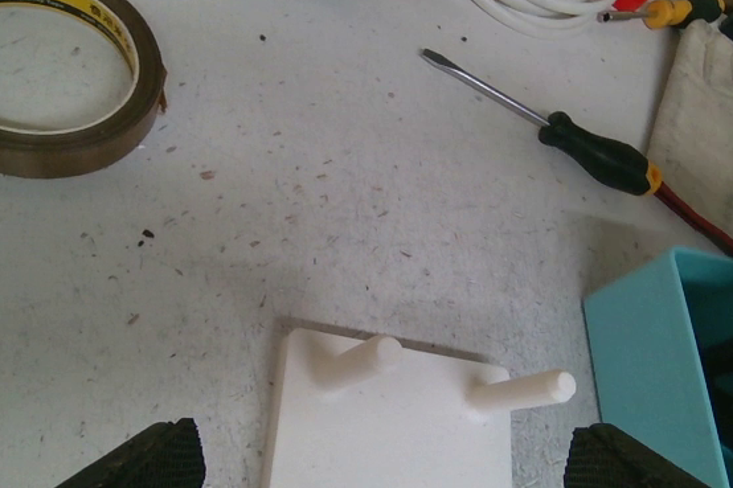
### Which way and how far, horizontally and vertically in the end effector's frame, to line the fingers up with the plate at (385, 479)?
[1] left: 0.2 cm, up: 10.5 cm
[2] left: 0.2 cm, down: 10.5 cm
[2] left: 0.2 cm, down: 10.5 cm

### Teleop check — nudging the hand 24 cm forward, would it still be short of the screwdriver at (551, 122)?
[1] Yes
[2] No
[1] Yes

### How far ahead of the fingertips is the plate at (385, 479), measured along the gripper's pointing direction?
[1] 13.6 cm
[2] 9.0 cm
[2] 9.0 cm

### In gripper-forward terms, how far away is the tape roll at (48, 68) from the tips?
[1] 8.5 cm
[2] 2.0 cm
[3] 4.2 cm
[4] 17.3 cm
[4] 17.3 cm

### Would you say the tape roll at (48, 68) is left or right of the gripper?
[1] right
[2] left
[2] left

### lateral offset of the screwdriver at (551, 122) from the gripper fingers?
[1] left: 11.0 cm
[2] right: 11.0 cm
[2] right: 11.0 cm

